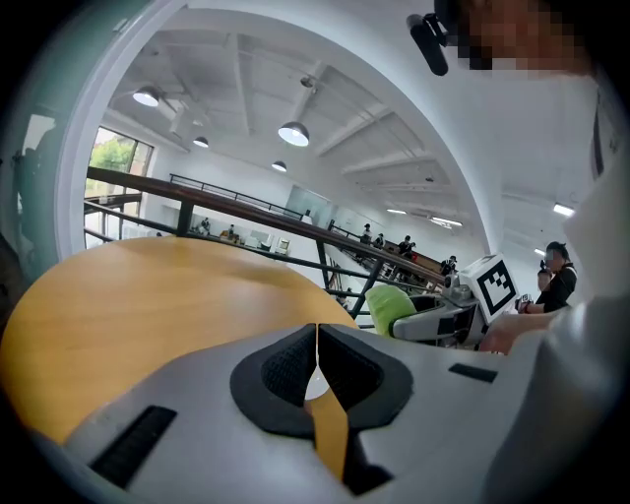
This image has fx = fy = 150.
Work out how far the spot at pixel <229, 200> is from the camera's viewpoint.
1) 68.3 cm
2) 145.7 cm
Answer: 1
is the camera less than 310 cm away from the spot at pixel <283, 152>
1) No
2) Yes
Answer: 1
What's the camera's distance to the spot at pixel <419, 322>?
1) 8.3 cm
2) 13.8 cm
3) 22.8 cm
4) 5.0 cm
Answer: 2
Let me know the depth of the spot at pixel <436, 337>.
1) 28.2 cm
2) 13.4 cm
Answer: 2
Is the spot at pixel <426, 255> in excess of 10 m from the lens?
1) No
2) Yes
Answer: 1
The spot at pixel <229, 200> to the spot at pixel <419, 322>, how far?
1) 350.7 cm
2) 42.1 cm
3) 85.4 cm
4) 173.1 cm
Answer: 3
